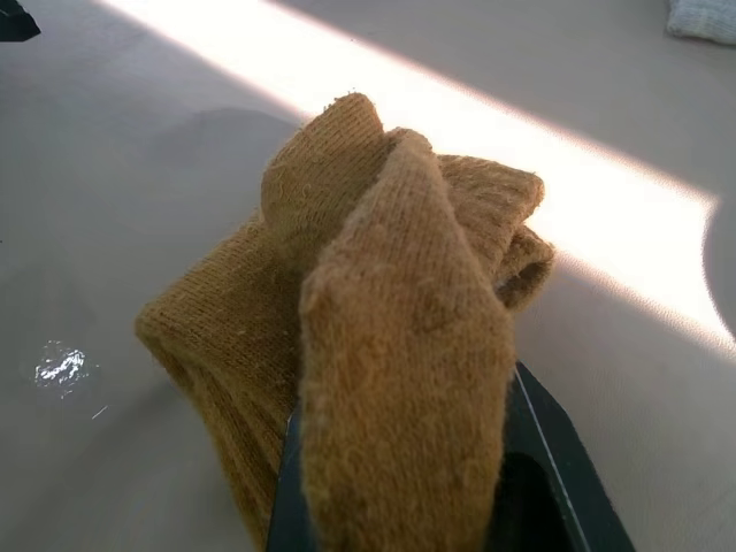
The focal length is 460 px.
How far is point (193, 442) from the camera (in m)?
0.100
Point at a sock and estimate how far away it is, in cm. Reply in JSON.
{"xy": [407, 338], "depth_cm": 5.9}
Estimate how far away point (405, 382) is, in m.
0.057
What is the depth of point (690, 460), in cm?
8.5
